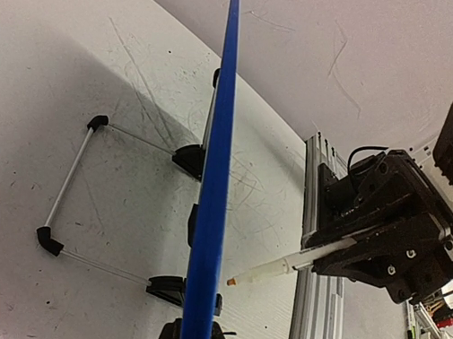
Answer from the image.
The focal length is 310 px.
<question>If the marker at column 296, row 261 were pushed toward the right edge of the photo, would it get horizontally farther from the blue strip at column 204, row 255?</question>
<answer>yes</answer>
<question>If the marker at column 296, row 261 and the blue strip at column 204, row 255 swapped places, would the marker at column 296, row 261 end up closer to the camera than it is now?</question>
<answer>yes</answer>
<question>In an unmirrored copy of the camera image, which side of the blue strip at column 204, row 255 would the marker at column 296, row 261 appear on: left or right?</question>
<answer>right</answer>
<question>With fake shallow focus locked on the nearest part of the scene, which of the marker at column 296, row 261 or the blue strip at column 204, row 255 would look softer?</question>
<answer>the marker</answer>
